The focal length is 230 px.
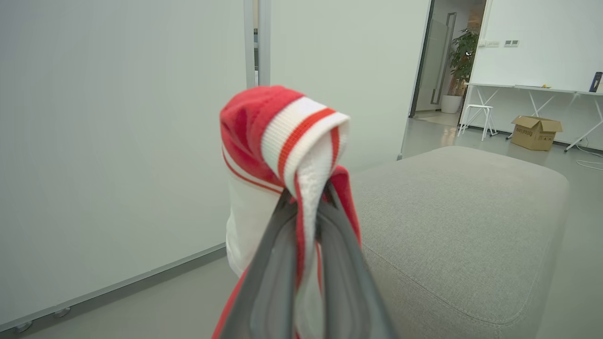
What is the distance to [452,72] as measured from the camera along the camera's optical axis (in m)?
4.304

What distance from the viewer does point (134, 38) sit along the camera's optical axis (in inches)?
20.75

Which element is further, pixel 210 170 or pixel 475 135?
pixel 475 135

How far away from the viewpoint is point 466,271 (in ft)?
1.318

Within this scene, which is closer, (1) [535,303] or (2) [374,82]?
(1) [535,303]

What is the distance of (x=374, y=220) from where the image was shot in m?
0.539

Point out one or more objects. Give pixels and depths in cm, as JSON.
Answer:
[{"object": "striped hem", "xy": [291, 136], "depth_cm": 7.1}, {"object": "seat", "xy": [461, 212], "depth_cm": 56.1}, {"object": "cardboard box", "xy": [535, 132], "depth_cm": 241.7}]

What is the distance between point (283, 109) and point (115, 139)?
67.0cm

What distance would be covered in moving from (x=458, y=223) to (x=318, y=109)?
584 mm

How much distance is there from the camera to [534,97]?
275.0cm

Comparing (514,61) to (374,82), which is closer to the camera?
(374,82)

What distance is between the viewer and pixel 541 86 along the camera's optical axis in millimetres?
2630

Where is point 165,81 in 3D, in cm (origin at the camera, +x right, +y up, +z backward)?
(-35.6, 21.1, -59.5)

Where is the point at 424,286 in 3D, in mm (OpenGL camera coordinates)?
(215, -220, -399)

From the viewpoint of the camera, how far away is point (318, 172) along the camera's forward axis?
7.3 cm

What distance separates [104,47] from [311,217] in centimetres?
67.6

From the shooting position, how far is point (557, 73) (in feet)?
8.253

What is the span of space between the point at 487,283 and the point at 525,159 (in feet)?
8.634
